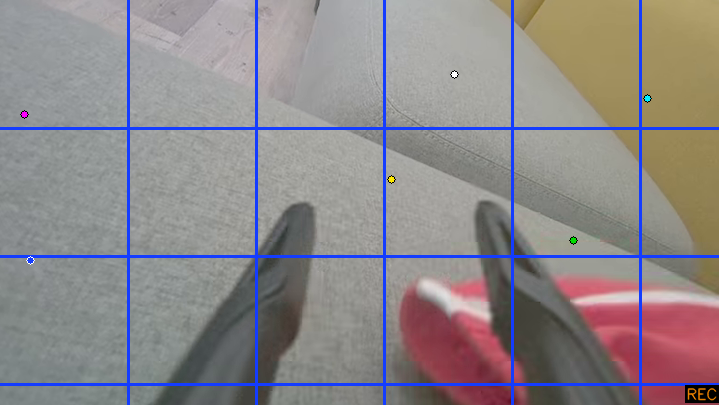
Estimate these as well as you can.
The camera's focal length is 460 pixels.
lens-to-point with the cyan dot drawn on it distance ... 848 millimetres
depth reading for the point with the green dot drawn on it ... 329 millimetres
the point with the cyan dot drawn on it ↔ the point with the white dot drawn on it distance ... 554 millimetres
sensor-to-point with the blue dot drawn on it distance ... 125 millimetres
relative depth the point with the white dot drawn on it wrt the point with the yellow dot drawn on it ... 286 millimetres
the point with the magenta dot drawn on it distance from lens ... 162 millimetres
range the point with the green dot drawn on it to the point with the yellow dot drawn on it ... 165 millimetres
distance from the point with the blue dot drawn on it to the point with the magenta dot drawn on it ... 66 millimetres
